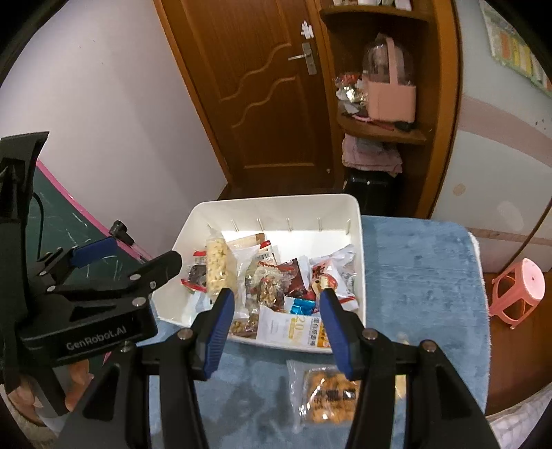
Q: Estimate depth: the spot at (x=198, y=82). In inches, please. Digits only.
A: 39.9
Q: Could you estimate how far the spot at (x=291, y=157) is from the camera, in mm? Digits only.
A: 1369
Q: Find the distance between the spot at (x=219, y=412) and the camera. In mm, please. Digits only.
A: 231
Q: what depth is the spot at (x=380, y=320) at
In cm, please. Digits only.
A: 27.4
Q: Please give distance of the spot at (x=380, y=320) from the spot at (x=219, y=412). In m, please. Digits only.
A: 0.285
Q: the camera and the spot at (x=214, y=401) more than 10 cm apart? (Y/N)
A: Y.
